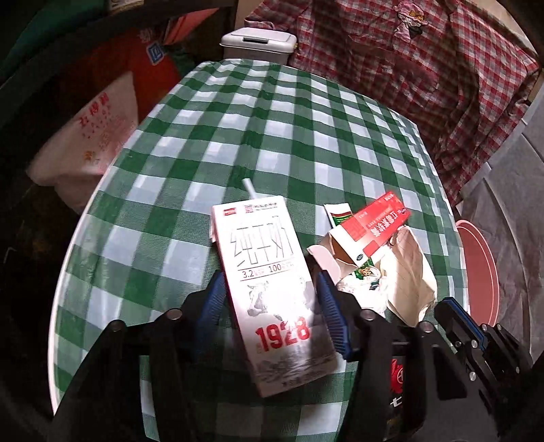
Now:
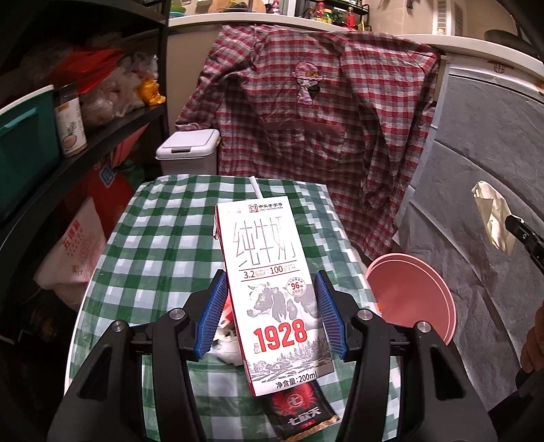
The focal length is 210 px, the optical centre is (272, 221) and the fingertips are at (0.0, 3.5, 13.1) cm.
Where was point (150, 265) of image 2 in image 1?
[217, 149]
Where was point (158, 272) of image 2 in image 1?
[232, 160]
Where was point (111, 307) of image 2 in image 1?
[139, 209]
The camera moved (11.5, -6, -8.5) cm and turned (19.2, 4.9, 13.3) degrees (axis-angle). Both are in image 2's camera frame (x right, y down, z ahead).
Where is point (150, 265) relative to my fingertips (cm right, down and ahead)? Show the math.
Match in image 1: (217, 149)
Lens distortion: too large to triangulate
Depth by eye ≈ 29.1 cm
Right of the camera ≈ -19.6 cm
Down from the camera ≈ 7.1 cm
From the fingertips = (right, down, depth) - fingertips = (-19.6, 7.1, 29.1) - (0.0, 3.5, 13.1) = (-19.6, 3.6, 16.0) cm
Between the fingers? no
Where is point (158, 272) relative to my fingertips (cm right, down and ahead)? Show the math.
Match in image 1: (232, 160)
Lens distortion: too large to triangulate
Depth by eye ≈ 28.4 cm
Right of the camera ≈ -17.6 cm
Down from the camera ≈ 8.0 cm
From the fingertips = (right, down, depth) - fingertips = (-17.6, 8.0, 28.4) - (0.0, 3.5, 13.1) = (-17.6, 4.5, 15.3) cm
Between the fingers? no
